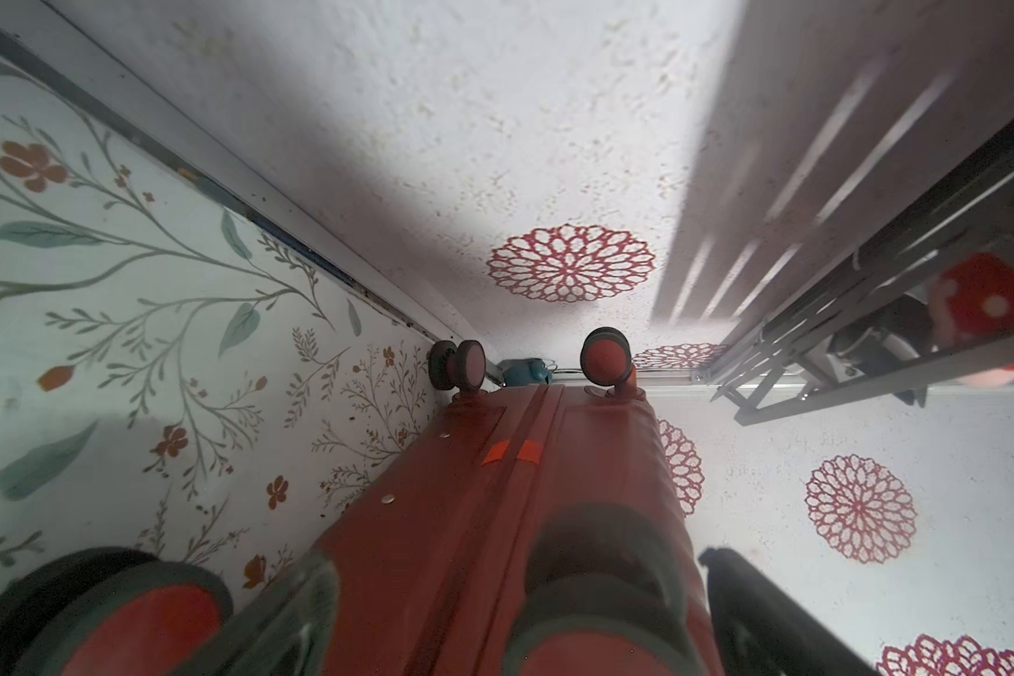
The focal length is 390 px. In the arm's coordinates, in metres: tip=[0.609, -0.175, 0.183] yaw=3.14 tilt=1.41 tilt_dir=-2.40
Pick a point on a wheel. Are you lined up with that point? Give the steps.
Wheel: pixel (443, 347)
Going straight down, the gripper lands at: (31, 536)
Gap right in the picture ≈ 0.271 m
Gap up in the picture ≈ 0.131 m
Picture right, in the arm's axes = (cos(yaw), sin(yaw)) = (cos(3.14), sin(3.14)) = (-1.000, 0.002)
Picture up, in the arm's axes = (-sin(yaw), cos(yaw)) = (-0.002, -1.000)
Move = gap right × picture right + gap up × picture up = 0.271 × (-1.000, 0.002) + 0.131 × (-0.002, -1.000) = (-0.271, -0.130) m
Target = tip + move = (0.609, -0.175) + (-0.271, -0.130) = (0.338, -0.305) m
Length of the move = √((-0.271)² + (-0.130)²) = 0.301 m
Lined up (within 0.02 m)? 0.301 ≥ 0.02, so no
